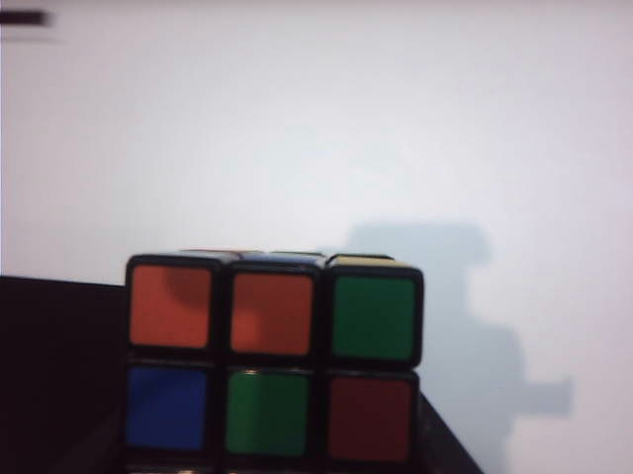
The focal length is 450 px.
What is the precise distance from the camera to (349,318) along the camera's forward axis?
0.280 ft

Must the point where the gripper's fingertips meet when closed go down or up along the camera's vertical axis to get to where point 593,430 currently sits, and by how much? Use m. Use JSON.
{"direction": "down", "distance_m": 0.071}

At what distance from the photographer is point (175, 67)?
336mm

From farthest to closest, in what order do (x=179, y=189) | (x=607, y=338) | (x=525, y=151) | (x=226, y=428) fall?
(x=179, y=189) > (x=525, y=151) > (x=607, y=338) > (x=226, y=428)

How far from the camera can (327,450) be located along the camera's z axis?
0.08 meters

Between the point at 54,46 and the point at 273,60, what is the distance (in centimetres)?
17.6

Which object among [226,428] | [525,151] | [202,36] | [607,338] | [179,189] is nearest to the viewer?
[226,428]

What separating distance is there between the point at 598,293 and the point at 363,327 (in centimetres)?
24.0

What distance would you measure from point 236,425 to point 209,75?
11.73 inches

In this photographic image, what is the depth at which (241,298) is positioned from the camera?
0.09 m

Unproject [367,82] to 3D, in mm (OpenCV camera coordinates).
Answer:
(32, -107, 316)

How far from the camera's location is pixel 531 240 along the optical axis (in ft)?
0.91

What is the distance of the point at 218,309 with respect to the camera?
0.09 metres

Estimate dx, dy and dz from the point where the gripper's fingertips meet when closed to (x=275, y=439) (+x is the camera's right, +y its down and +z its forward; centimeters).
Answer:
(0.0, 0.1, -1.2)

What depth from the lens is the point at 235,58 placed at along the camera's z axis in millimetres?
332

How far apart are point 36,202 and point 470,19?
33.5 cm

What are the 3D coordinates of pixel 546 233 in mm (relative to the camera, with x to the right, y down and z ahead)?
(138, -1, 279)

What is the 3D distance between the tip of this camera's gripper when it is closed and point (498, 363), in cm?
20.6

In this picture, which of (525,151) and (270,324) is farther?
(525,151)

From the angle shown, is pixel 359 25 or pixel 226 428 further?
pixel 359 25

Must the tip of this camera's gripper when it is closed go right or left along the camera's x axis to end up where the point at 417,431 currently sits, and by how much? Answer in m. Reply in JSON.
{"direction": "right", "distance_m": 0.027}

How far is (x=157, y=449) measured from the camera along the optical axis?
0.09 meters

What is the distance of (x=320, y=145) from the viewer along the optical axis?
0.31 metres

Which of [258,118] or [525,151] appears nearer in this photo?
[525,151]

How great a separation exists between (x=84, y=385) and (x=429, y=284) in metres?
0.23

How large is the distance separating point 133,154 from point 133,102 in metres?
0.04

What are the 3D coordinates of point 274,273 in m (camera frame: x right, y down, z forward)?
(-0.009, 0.007, 0.086)
